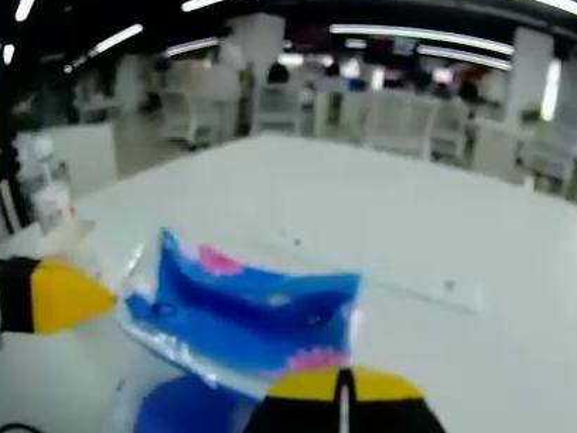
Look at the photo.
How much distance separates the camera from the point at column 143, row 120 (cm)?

Around 446.1cm.

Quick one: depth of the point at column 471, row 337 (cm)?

Around 23.0cm.

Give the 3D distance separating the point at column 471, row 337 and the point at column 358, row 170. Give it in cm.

Around 50.6cm.

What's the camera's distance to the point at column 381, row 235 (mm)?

Around 409mm.

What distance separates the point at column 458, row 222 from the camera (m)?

Around 0.446m.

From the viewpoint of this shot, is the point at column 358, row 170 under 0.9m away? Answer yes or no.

Yes.

